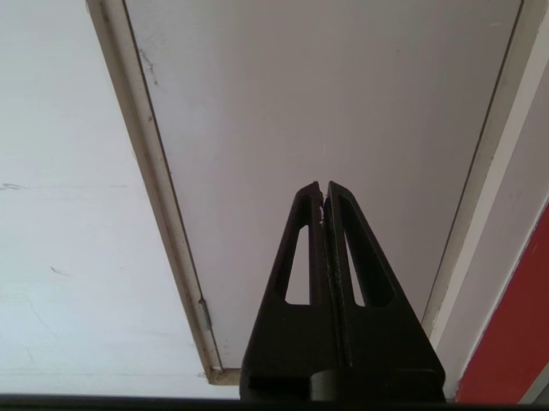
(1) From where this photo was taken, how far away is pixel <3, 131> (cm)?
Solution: 55.8
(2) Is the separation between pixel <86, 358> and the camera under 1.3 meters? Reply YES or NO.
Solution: YES
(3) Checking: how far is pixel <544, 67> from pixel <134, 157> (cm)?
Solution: 57.5
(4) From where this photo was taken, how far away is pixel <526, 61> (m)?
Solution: 0.492
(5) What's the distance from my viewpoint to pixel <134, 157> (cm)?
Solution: 57.5
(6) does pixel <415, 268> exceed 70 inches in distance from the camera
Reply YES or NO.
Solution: NO
